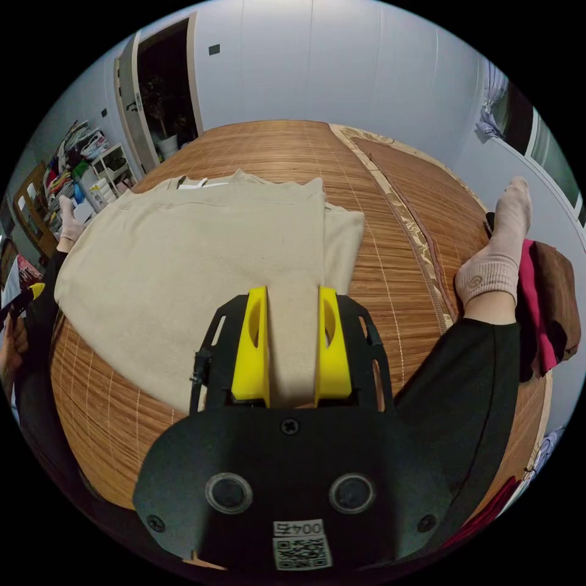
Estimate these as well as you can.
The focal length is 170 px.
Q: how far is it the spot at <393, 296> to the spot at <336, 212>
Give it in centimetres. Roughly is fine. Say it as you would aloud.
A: Seventeen centimetres.
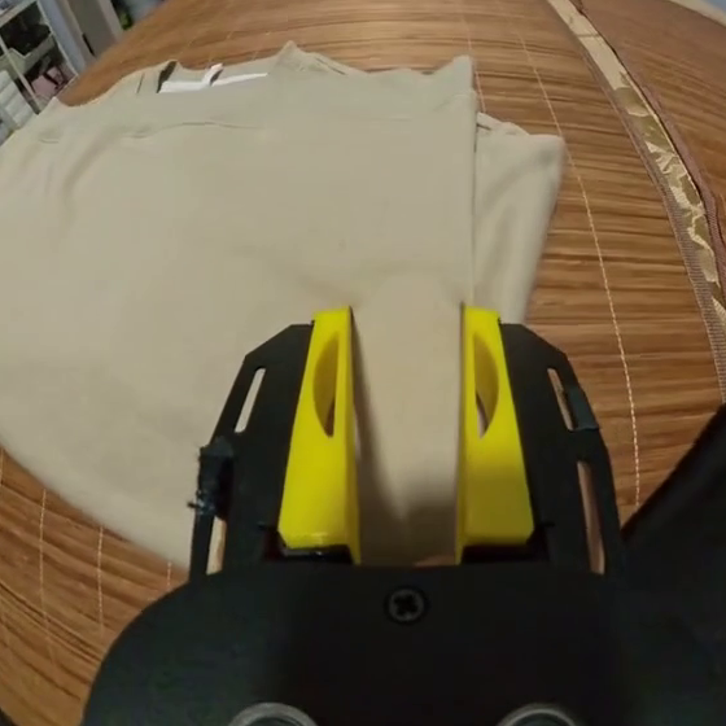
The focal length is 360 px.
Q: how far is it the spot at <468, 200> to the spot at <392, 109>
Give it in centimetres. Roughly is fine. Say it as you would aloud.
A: Thirteen centimetres.
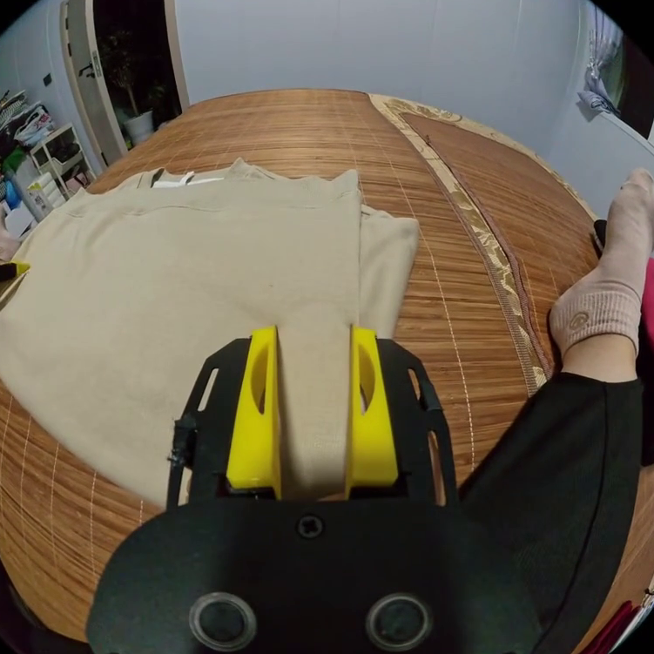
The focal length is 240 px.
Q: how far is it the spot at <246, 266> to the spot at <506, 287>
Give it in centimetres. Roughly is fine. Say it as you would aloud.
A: Thirty-three centimetres.
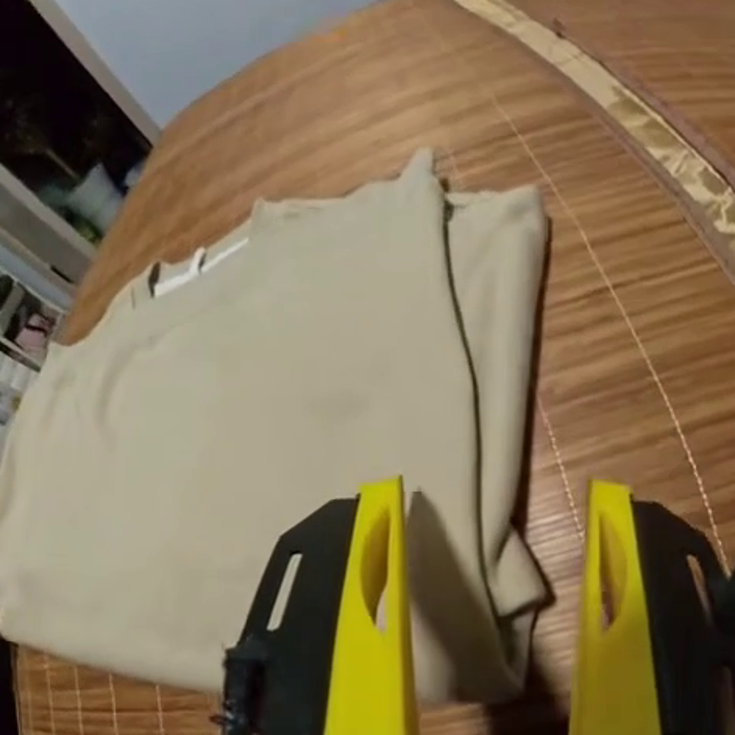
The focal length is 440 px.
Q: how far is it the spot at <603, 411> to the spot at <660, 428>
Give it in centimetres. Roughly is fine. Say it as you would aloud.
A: Four centimetres.
